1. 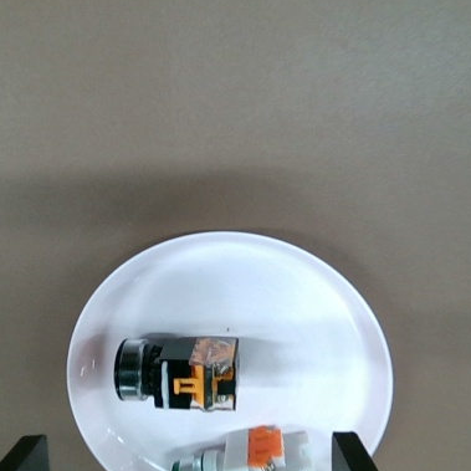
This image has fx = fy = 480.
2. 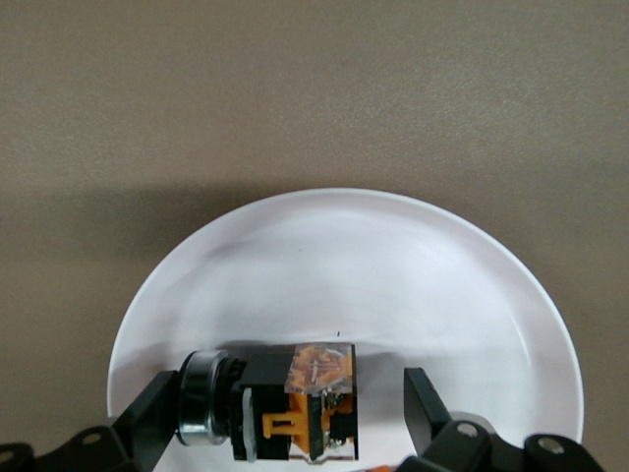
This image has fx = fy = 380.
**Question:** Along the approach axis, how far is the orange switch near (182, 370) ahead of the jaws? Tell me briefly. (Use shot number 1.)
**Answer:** About 8.8 cm.

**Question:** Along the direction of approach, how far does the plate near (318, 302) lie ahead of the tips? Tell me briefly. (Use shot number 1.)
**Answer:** Approx. 10.8 cm.

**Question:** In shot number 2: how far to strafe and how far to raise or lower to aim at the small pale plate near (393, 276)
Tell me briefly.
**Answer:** 4.2 cm right and 4.5 cm up, roughly.

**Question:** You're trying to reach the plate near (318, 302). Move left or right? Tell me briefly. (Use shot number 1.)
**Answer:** right

